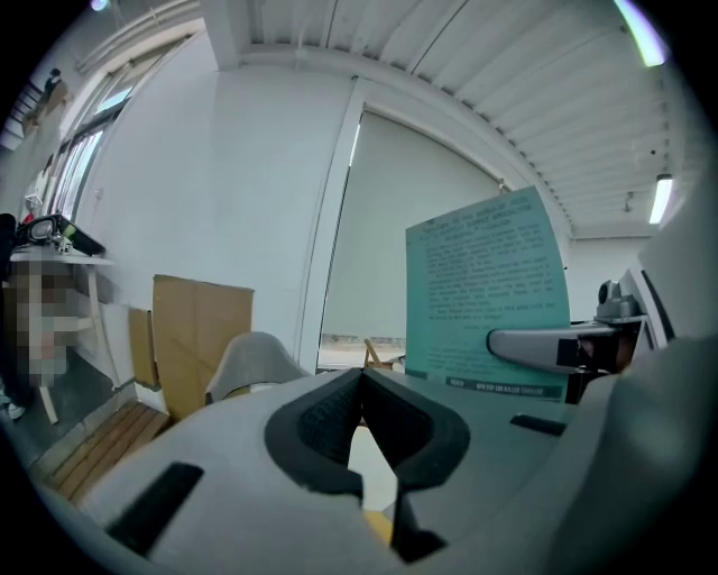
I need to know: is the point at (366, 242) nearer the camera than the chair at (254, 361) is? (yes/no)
No

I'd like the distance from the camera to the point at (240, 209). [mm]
769 mm

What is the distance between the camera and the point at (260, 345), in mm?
789 mm

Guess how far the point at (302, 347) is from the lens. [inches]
34.6 in

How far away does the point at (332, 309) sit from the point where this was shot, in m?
1.112 m

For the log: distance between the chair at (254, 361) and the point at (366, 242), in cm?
99.0 cm

